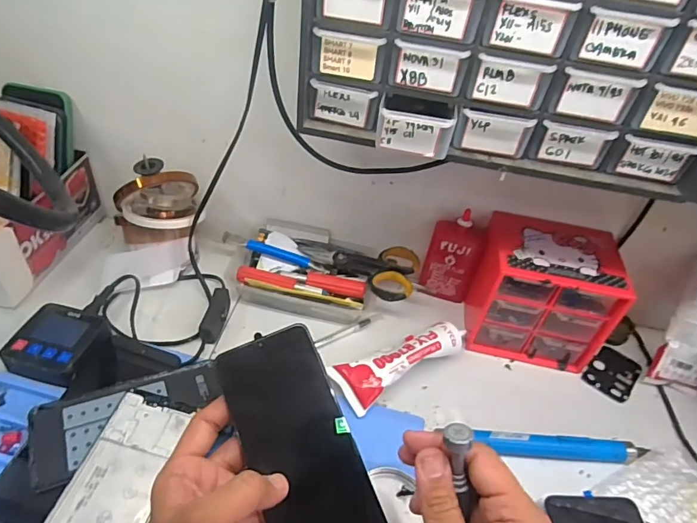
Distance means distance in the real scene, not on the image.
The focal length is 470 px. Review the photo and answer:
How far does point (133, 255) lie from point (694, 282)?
1.923 ft

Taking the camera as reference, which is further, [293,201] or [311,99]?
[293,201]

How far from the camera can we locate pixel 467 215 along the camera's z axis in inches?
19.97

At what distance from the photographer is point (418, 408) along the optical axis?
463 millimetres

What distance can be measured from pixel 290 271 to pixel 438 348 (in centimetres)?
18.8

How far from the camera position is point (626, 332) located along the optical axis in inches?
21.86

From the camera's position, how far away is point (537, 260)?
0.461 m

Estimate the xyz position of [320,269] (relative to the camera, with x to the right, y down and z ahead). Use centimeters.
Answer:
(-3.2, 0.9, 53.9)

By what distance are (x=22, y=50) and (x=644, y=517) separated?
748 mm

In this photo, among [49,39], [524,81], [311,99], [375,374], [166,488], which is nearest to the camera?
[166,488]

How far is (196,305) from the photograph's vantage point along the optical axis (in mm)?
524

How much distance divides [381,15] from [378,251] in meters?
0.293

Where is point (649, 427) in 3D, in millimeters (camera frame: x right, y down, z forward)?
(291, 161, 471)

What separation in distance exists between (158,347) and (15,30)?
0.371 meters

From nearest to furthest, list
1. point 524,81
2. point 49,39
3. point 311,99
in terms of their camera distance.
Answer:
point 524,81, point 311,99, point 49,39

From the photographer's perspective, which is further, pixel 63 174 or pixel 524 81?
pixel 63 174

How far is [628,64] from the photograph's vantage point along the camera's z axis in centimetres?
30.2

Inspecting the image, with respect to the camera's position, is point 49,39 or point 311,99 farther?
point 49,39

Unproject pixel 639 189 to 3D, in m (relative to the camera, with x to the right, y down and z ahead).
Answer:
(0.207, -0.051, 0.346)

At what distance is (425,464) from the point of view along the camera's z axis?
28.9 centimetres

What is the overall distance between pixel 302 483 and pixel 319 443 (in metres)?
0.028

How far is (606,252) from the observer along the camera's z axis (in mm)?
483

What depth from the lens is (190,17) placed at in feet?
1.475
